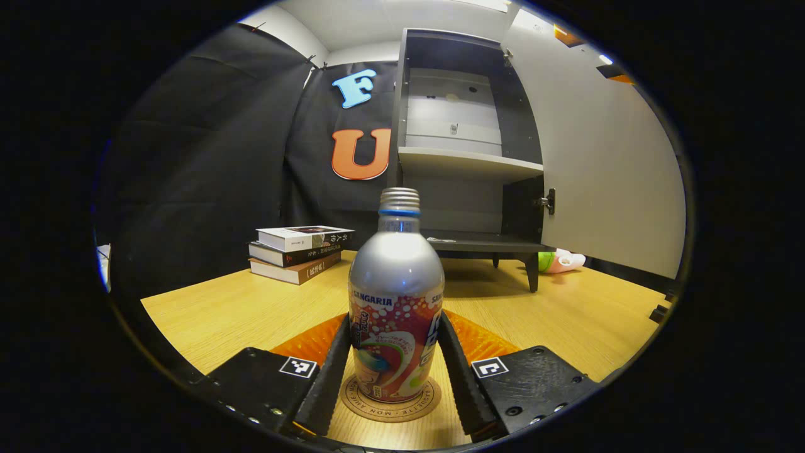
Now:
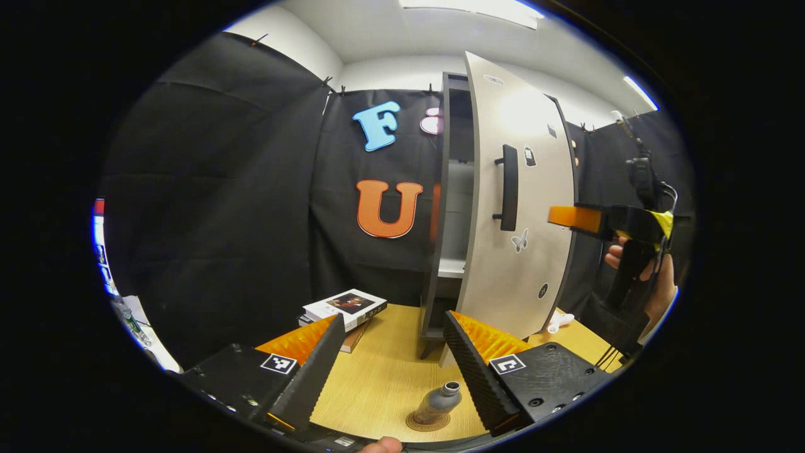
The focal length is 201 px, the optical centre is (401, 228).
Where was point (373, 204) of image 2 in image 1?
[348, 149]
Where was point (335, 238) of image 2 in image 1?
[309, 187]
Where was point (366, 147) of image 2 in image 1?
[344, 105]
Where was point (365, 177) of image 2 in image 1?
[340, 128]
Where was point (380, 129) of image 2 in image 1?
[357, 90]
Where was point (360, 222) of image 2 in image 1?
[334, 167]
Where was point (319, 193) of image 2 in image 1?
[296, 146]
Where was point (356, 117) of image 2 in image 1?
[335, 83]
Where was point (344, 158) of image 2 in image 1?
[322, 115]
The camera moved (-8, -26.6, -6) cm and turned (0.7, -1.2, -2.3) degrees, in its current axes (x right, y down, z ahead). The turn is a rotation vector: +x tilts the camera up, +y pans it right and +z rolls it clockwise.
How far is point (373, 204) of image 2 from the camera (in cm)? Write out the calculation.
Same point in image 1: (348, 149)
Lens distortion: too large to triangulate
Estimated depth ≈ 86.8 cm
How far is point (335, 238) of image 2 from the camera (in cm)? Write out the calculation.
Same point in image 1: (309, 187)
Lens distortion: too large to triangulate
Estimated depth ≈ 87.8 cm
